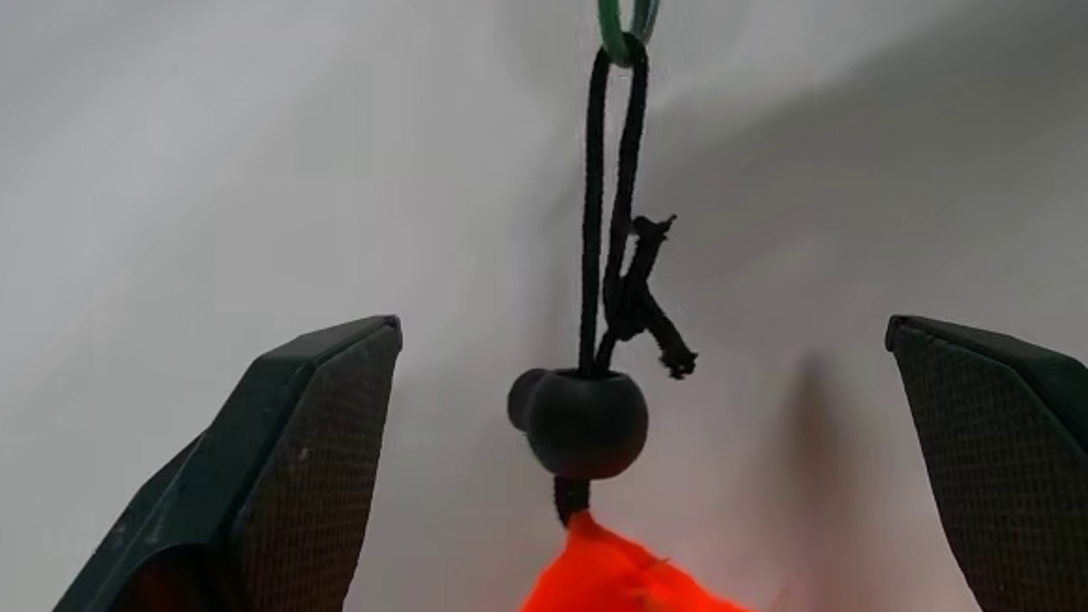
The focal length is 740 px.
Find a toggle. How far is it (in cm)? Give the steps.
Location: (585, 422)
Edge pixels: (577, 371), (577, 480)
Size in the image = 480 - 371 = 109 px
Real size: about 1.5 cm
Distance = focal length * real size / size in the image = 740 * 1.5 / 109 = 10.2 cm
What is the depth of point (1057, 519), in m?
0.067
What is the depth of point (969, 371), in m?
0.083
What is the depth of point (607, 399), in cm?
10.3
